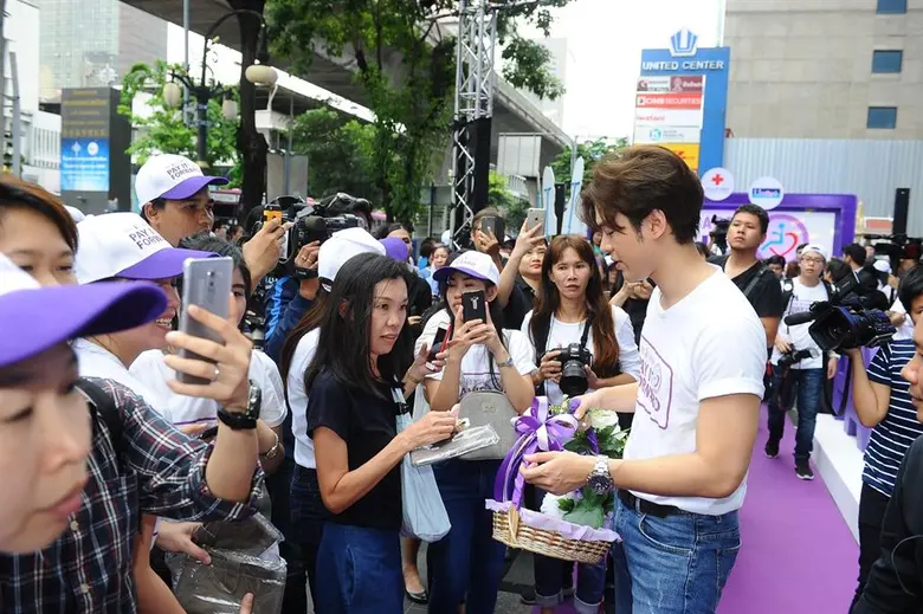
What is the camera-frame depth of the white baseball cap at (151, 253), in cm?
146.0
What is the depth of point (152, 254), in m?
1.39
